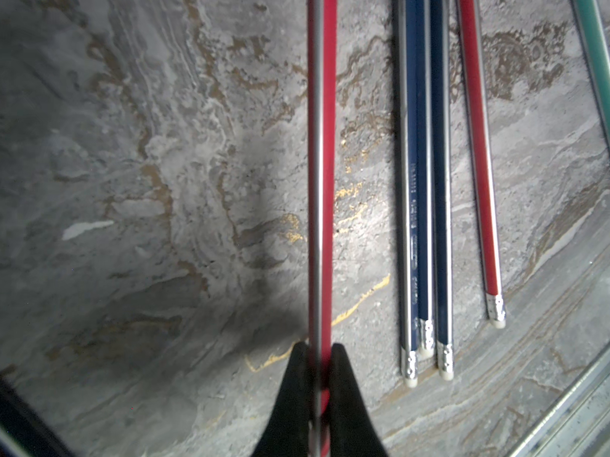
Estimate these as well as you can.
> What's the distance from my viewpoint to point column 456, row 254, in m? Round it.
approximately 0.12 meters
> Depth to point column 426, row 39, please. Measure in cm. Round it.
approximately 9 centimeters
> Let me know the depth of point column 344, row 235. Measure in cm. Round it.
approximately 11 centimeters
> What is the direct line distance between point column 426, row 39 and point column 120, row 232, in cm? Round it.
approximately 13 centimeters
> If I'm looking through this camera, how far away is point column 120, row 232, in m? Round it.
approximately 0.09 meters
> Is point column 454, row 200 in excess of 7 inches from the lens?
no
